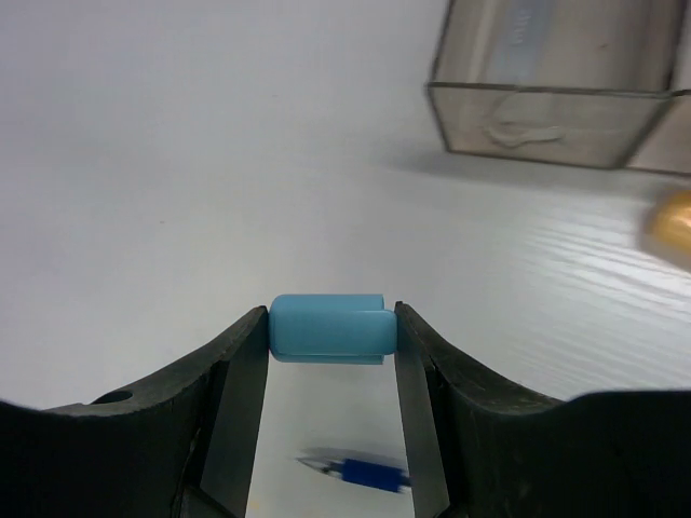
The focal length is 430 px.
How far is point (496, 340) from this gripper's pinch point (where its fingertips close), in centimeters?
9.0

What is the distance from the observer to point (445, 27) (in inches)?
6.70

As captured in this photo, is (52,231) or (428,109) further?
(52,231)

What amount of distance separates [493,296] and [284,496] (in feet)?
0.477

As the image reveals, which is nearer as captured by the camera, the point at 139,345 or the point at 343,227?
the point at 343,227

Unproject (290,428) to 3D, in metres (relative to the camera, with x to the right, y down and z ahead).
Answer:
(-0.029, 0.087, 0.221)

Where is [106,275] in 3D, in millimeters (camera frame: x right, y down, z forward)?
(-158, 9, 278)

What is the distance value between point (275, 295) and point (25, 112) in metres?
0.271

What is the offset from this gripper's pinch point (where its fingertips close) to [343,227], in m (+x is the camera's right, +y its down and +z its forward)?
(0.003, -0.038, 0.082)

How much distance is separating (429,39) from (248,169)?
4.98 inches

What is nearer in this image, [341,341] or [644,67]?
[341,341]

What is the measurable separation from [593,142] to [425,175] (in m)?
0.077

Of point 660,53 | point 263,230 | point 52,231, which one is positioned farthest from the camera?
point 52,231

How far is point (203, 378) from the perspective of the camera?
0.085 metres

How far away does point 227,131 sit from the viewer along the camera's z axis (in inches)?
10.51

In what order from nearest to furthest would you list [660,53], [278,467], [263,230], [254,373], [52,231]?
[254,373] < [660,53] < [278,467] < [263,230] < [52,231]

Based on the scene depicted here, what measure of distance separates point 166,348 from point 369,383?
0.415ft

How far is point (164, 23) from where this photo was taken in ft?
0.988

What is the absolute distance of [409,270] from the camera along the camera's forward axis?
21.5cm

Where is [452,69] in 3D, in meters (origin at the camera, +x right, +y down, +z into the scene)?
(0.046, -0.083, 0.183)

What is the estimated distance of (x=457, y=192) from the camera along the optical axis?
214 millimetres

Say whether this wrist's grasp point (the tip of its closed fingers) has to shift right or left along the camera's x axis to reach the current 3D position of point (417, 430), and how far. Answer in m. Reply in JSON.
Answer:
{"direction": "right", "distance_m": 0.021}

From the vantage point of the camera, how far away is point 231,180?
0.851 ft

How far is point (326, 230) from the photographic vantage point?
0.234 m

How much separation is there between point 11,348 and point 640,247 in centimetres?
38.5

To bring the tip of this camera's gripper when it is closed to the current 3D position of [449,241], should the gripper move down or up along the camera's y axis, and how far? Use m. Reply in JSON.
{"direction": "up", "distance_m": 0.030}

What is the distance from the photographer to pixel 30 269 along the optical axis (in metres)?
0.302
